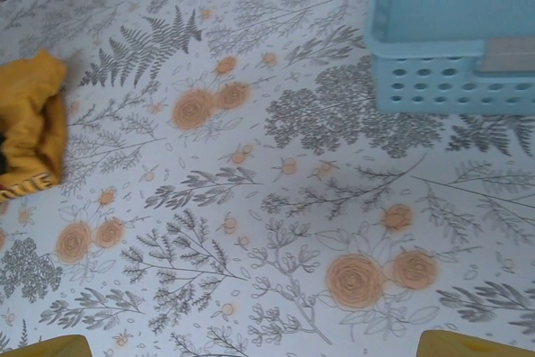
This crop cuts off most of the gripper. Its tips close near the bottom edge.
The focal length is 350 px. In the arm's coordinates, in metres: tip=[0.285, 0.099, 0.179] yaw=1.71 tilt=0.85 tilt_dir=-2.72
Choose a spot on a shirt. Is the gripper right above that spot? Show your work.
Shirt: at (18, 112)
Spot straight below the gripper: (327, 348)
Gap right in the image ≈ -0.278 m
Gap up in the image ≈ 0.227 m
Image right, in the arm's axes = (cos(yaw), sin(yaw)) = (cos(1.71), sin(1.71)) = (-0.139, 0.990)
Image up, in the arm's axes = (-sin(yaw), cos(yaw)) = (-0.990, -0.139)
Move = gap right × image right + gap up × image up = -0.278 × (-0.139, 0.990) + 0.227 × (-0.990, -0.139) = (-0.186, -0.307) m
New position = tip + move = (0.285, 0.099) + (-0.186, -0.307) = (0.099, -0.208) m
Distance to move = √((-0.186)² + (-0.307)²) = 0.359 m
Lined up (within 0.02 m)? 0.359 ≥ 0.02, so no
